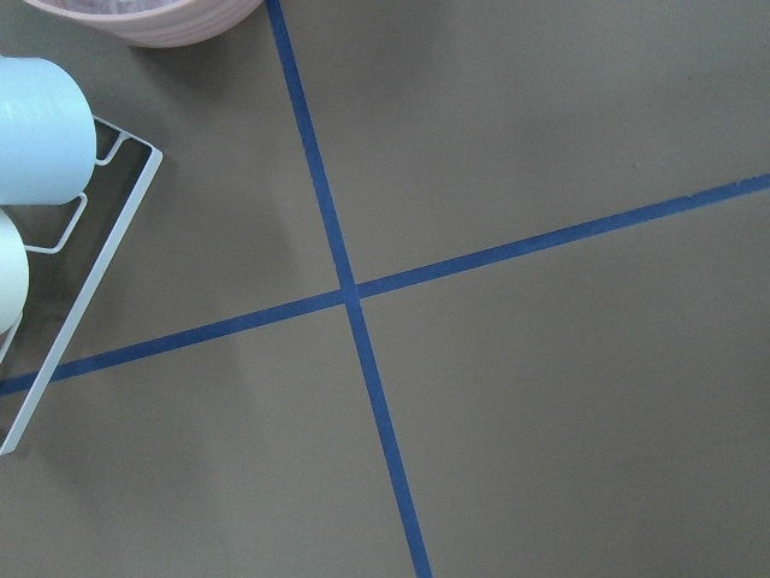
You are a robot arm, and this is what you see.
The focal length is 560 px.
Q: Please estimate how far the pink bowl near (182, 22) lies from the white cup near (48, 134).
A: Somewhere around 9.7 centimeters.
